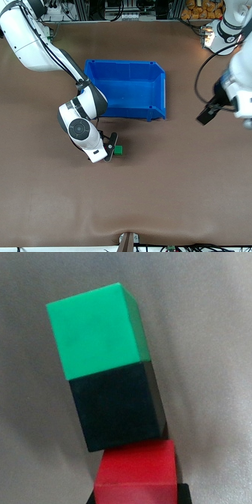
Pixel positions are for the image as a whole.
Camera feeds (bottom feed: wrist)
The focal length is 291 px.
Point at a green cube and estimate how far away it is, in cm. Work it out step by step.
Location: (99, 328)
Endpoints: (87, 291), (108, 369)
Apparent size = sqrt((108 - 87)^2 + (369 - 291)^2) = 81 px
Physical size ≈ 3.3 cm
Depth = focal length * physical size / apparent size = 291 * 3.3 / 81 = 11.9 cm
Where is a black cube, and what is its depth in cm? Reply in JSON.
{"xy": [120, 403], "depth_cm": 12.6}
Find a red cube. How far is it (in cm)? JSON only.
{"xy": [136, 494], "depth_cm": 12.8}
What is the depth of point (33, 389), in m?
0.168
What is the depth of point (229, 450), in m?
0.161
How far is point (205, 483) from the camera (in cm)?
16.5
